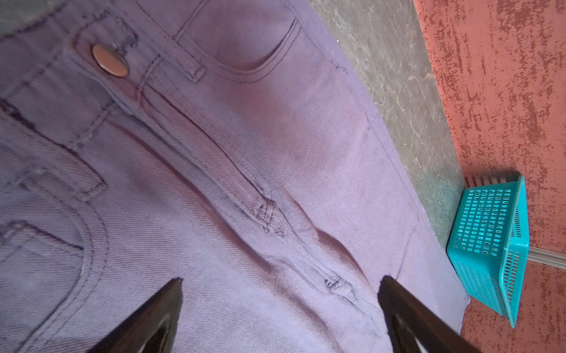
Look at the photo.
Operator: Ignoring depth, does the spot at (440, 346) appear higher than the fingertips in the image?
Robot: No.
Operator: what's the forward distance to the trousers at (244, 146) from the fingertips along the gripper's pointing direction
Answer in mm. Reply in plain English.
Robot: In the gripper's forward direction, the gap from the tips to the trousers at (244, 146) measures 108 mm.
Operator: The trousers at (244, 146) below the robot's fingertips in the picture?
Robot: No.
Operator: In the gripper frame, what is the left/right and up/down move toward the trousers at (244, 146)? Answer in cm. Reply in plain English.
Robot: The in-plane displacement from the gripper axis to the trousers at (244, 146) amounts to 3.3 cm left and 2.9 cm up.
